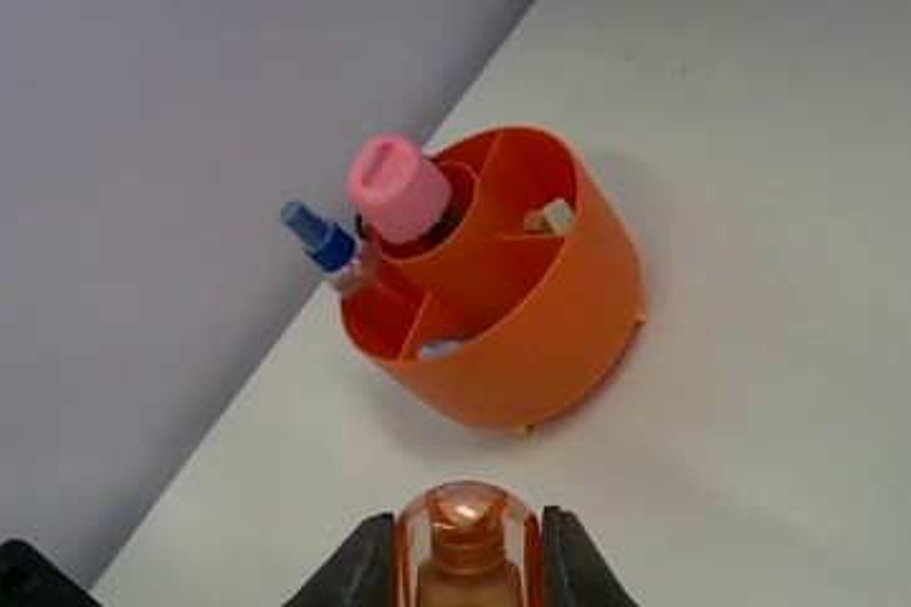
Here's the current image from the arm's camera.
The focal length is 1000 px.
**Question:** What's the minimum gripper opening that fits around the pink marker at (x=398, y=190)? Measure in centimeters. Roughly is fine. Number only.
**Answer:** 6

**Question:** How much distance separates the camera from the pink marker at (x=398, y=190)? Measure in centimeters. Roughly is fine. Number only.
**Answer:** 46

